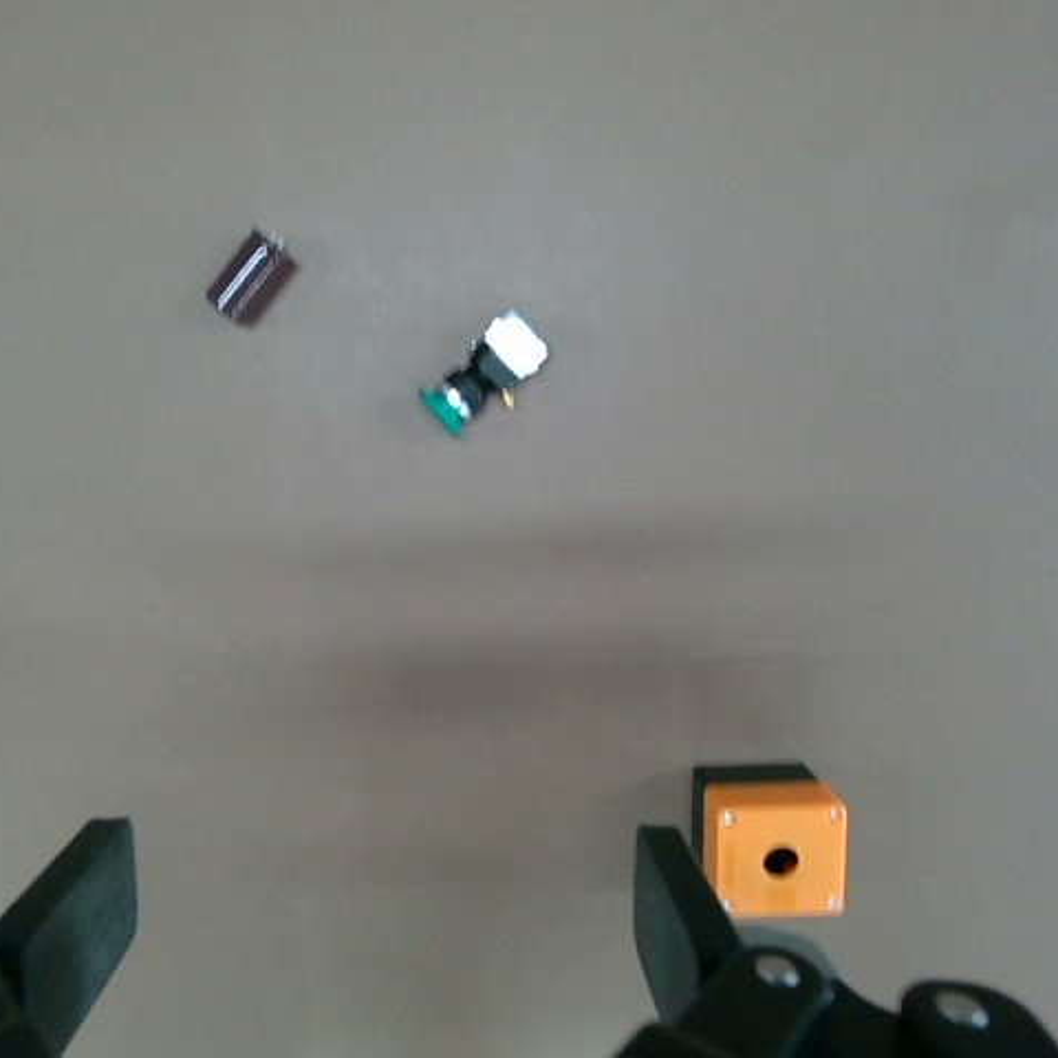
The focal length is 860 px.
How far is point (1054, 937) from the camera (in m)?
0.58
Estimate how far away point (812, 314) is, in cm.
52.0
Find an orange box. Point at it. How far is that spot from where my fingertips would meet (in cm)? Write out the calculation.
Where the fingertips would meet: at (392, 843), depth ≈ 16.4 cm
Orange box: at (772, 838), depth ≈ 52.7 cm
Forward = object depth − fingertip depth = 52.7 − 16.4 = 36.3 cm
Right of the fingertips ≈ 21.2 cm
Down from the fingertips ≈ 13.0 cm
Distance = √(forward² + right² + down²) = √(36.3² + 21.2² + 13.0²) = 44.0 cm
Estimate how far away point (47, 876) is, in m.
0.13
